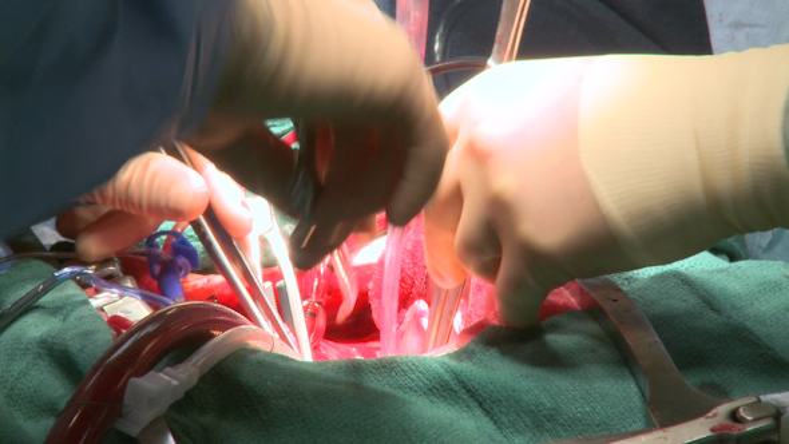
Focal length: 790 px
1. Of the two, the blue plastic connector at (x=173, y=265) and point (x=697, y=70), which one is farther back? Use a full sentence.
Checking the blue plastic connector at (x=173, y=265) against point (x=697, y=70), the farther from the camera turns out to be the blue plastic connector at (x=173, y=265).
2. Find the distance between the clear plastic tubing at (x=391, y=289) and the camera. Use a full sentence.
Relative to the camera, the clear plastic tubing at (x=391, y=289) sits at a depth of 39.8 cm.
3. Please report the distance between the lens and the forceps at (x=238, y=268). Use a full sentence.
The camera is separated from the forceps at (x=238, y=268) by 37.7 cm.
